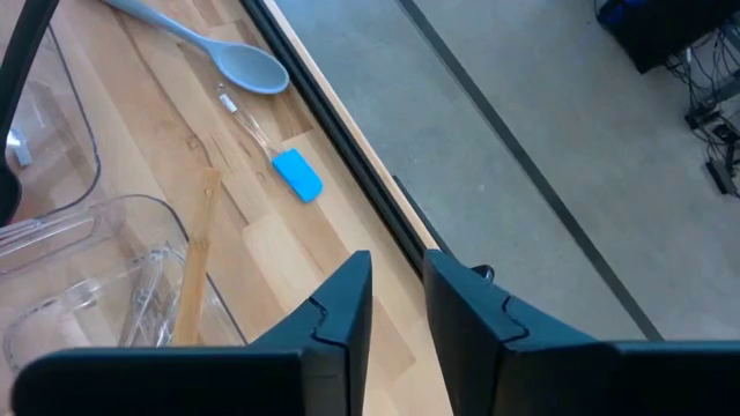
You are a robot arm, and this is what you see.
(1) Along the viewing direction, how far away is the blue spatula?
Solution: 16.2 in
(2) Is there a grey-blue spoon in view? True or false?
Solution: True
